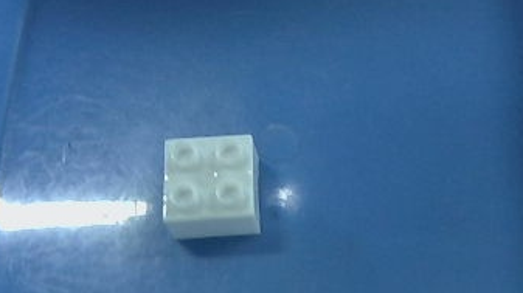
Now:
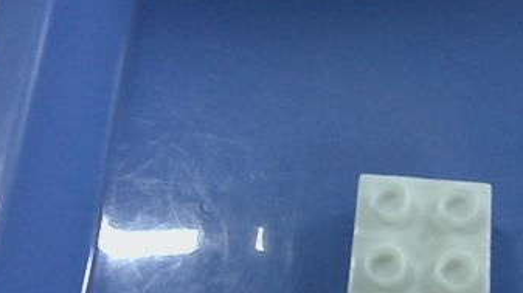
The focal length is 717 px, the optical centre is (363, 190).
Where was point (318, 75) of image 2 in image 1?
[158, 53]
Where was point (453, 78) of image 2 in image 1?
[253, 55]
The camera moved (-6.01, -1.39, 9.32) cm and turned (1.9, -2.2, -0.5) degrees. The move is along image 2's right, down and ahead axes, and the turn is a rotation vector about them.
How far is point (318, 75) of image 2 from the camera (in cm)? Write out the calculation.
Same point in image 1: (158, 53)
Lens distortion: small
Without the rotation = (158, 53) rotated by (-1.9, 2.2, 0.5) degrees = (190, 77)
Parallax in x = 190 − 318 = -128 px
Pixels from centre = 190 − 363 = -173 px
Depth = (focal length × move right − pixels from centre × move ahead) / parallax = (717 × (-6.01) − (-173) × 9.32) / (-128) = (-4309.17 − (-1612.36)) / (-128) = -2696.81 / (-128) = 21.1 cm
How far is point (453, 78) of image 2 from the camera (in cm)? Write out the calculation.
Same point in image 1: (253, 55)
Lens distortion: small
Without the rotation = (253, 55) rotated by (-1.9, 2.2, 0.5) degrees = (283, 79)
Parallax in x = 283 − 453 = -170 px
Pixels from centre = 283 − 363 = -80 px
Depth = (focal length × move right − pixels from centre × move ahead) / parallax = (717 × (-6.01) − (-80) × 9.32) / (-170) = (-4309.17 − (-745.6)) / (-170) = -3563.57 / (-170) = 21.0 cm
